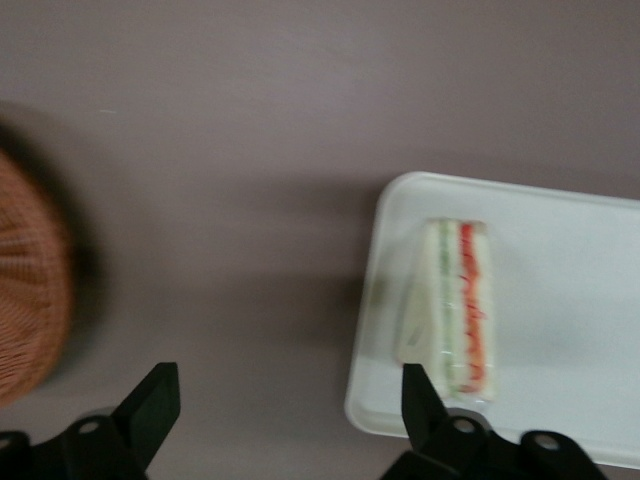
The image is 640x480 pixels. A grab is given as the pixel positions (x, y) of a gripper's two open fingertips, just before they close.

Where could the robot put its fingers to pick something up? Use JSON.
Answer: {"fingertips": [[400, 354], [511, 367]]}

